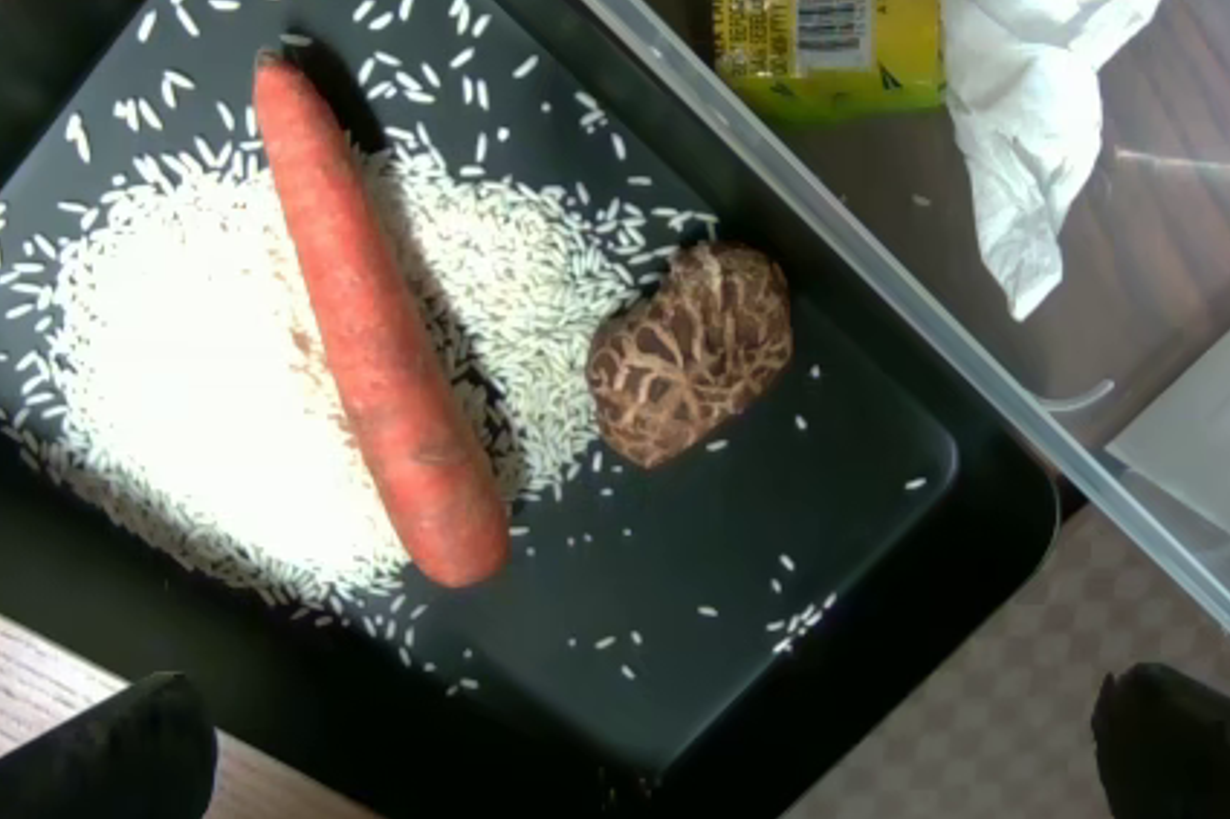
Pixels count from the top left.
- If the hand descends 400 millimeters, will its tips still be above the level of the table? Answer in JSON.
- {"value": false}
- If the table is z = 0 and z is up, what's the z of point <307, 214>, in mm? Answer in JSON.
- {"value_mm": 24}
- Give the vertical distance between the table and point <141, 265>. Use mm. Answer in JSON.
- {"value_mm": 0}
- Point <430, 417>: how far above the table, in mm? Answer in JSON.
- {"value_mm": 28}
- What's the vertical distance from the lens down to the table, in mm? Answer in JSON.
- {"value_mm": 246}
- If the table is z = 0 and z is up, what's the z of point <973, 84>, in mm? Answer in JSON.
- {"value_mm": 18}
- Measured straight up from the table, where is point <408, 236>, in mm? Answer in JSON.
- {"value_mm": 0}
